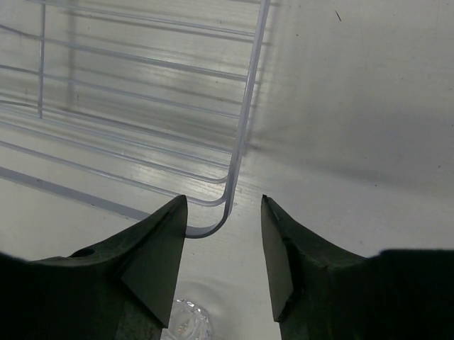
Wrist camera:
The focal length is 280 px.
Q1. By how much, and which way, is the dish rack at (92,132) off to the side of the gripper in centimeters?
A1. 13.7 to the left

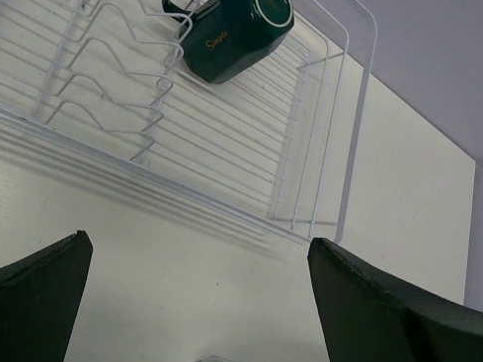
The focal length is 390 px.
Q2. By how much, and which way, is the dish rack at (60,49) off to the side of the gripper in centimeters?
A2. 15.1 to the left

